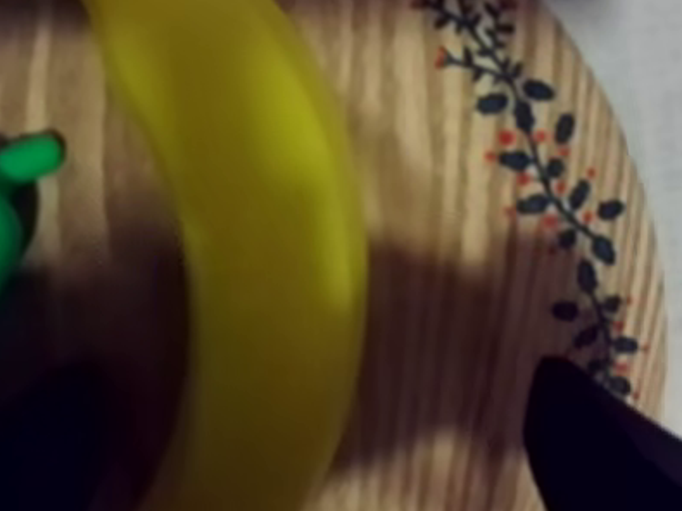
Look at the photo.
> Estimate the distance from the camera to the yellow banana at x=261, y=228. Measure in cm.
10.5
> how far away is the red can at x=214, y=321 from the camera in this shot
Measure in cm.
not in frame
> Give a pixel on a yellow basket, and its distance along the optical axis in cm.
no yellow basket in this image
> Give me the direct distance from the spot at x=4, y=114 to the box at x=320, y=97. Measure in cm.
box not found
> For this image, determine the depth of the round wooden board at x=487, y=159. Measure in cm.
14.1
